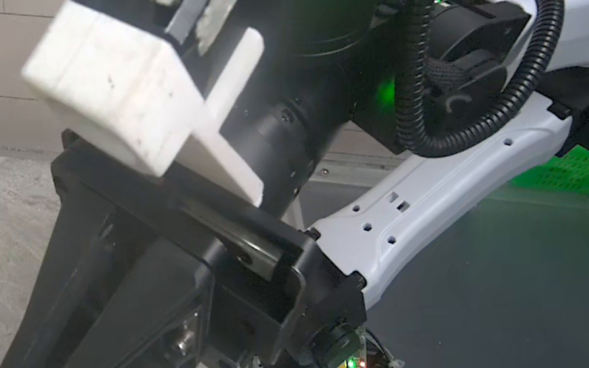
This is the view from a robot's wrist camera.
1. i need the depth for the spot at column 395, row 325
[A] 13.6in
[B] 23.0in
B
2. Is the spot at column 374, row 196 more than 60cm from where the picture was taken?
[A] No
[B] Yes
A
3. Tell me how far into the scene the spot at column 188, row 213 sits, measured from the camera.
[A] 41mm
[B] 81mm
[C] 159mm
C
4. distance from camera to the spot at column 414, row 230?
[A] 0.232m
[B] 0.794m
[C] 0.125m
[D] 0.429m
D
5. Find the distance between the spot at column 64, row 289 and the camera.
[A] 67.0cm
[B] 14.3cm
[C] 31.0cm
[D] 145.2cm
B
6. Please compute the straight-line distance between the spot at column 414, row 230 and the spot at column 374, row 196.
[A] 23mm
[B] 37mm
B
